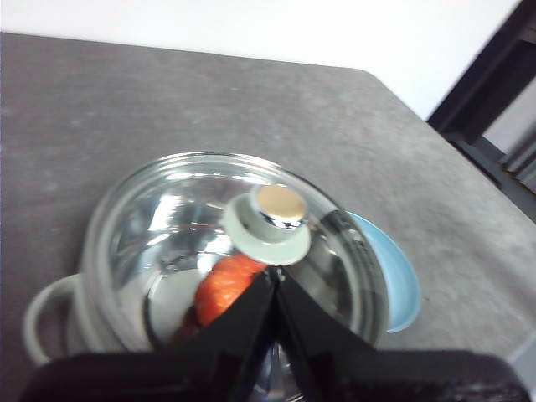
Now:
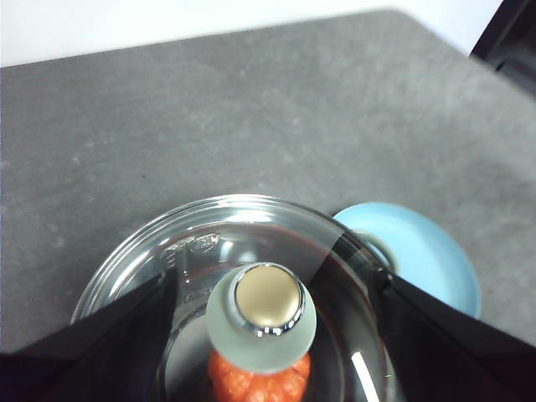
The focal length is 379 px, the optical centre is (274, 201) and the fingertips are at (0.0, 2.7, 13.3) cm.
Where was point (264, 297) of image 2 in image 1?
[277, 203]
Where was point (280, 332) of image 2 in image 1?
[285, 227]
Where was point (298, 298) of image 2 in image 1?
[301, 210]
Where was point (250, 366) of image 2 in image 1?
[256, 255]
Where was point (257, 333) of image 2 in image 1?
[268, 222]
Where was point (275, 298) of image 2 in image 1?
[285, 205]
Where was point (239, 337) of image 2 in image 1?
[251, 236]
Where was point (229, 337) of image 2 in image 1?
[243, 235]
